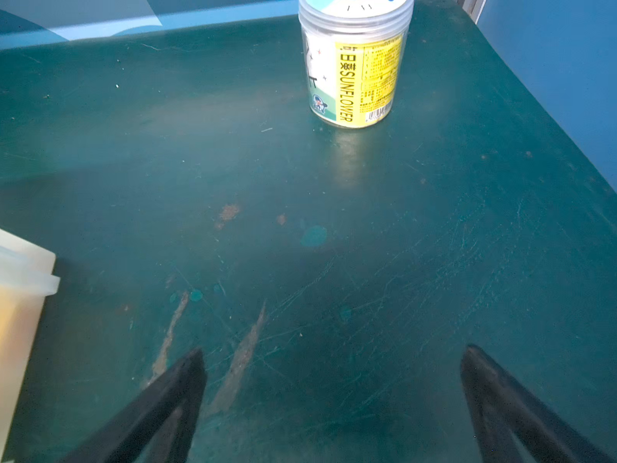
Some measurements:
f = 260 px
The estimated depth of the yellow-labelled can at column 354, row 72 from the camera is 19.0 centimeters.
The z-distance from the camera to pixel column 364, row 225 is 18.9 centimeters.
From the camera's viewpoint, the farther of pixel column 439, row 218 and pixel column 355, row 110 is pixel column 355, row 110.
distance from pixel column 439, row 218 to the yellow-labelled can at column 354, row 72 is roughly 12.2 centimeters
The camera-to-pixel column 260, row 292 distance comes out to 17.5 centimeters.
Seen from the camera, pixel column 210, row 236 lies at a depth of 19.5 centimeters.
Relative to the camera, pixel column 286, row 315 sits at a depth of 16.8 centimeters.
